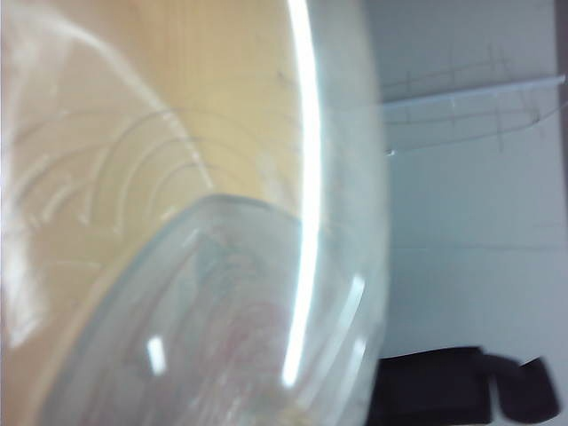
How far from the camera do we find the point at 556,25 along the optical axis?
148.4 cm

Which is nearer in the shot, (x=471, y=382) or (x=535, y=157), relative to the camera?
(x=471, y=382)

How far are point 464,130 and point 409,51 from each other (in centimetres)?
39.8

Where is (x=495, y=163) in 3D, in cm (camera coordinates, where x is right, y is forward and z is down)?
(81.7, 160.5, -19.0)

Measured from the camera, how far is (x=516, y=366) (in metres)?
1.235

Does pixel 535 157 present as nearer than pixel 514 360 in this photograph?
No

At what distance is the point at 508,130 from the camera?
5.176ft

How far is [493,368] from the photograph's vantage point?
1.205 meters

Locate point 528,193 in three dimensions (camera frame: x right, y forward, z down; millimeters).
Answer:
(928, 1573, -73)

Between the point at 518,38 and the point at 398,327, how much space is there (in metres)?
1.257

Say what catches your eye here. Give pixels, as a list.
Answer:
- bottle [223, 266]

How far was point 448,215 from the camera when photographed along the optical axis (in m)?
1.682

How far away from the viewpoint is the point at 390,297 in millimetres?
1793

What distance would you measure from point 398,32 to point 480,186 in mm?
721

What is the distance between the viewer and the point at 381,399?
1230 mm

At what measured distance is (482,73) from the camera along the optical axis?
1.592 meters

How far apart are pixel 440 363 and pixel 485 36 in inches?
48.40
